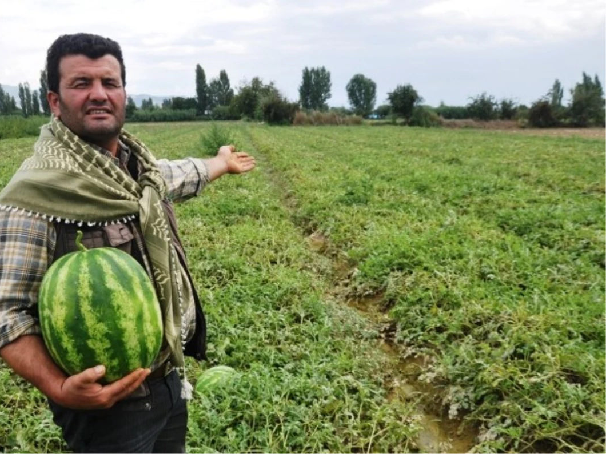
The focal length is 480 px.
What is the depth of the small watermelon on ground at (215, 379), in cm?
366.4
